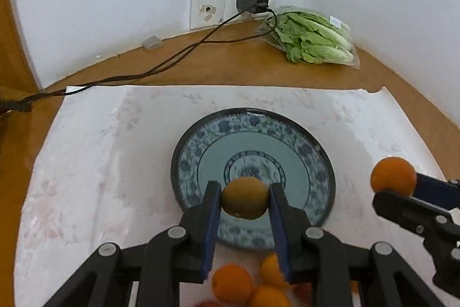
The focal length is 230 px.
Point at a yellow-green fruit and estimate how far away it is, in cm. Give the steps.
Pixel: (244, 197)
Endpoints: (240, 217), (249, 177)
Apparent size = sqrt((249 - 240)^2 + (217 - 177)^2) = 41 px
Physical size ≈ 2.1 cm
Depth = focal length * physical size / apparent size = 230 * 2.1 / 41 = 11.8 cm
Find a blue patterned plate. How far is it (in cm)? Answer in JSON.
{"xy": [229, 145], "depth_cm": 26.7}
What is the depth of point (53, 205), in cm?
17.4
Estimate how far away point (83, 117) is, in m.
0.263
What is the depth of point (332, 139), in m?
0.308
